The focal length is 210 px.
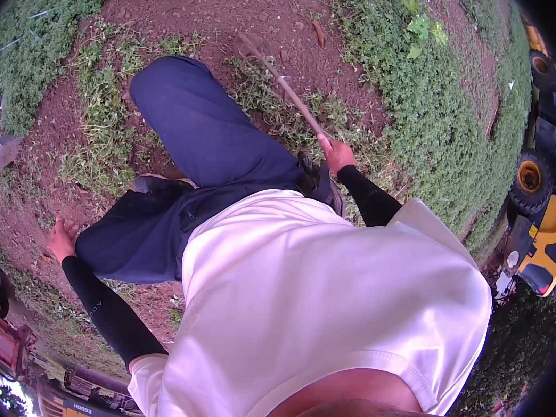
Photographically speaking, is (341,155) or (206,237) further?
(341,155)

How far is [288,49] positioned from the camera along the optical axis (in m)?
0.60

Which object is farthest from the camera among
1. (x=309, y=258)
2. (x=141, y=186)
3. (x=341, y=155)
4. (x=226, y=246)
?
(x=141, y=186)

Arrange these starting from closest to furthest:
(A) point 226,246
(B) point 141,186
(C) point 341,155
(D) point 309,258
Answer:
(D) point 309,258, (A) point 226,246, (C) point 341,155, (B) point 141,186

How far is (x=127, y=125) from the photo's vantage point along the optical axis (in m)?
0.57

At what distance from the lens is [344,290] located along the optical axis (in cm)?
17.7

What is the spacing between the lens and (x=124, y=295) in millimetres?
960

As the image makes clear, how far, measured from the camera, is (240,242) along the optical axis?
0.29 metres

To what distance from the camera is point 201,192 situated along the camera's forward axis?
0.41 meters

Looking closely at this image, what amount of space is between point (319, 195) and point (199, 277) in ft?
0.80

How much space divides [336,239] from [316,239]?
0.03 meters

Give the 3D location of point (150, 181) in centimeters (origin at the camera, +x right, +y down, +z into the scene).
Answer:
(-45.8, -9.9, 66.8)

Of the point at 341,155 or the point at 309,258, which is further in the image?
the point at 341,155

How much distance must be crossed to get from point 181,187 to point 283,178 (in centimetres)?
39.9

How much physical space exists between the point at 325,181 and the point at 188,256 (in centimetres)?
28.1

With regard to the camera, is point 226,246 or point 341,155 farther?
point 341,155

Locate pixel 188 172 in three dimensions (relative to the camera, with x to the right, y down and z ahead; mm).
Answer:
(-170, -69, 378)

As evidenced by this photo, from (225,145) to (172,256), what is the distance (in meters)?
0.28

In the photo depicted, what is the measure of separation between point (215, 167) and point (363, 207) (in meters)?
0.33

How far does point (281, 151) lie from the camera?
1.370ft

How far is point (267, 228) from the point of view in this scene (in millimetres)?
290

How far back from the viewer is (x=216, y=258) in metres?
0.29

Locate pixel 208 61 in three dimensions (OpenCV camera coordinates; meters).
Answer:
(-0.222, -0.493, 0.559)
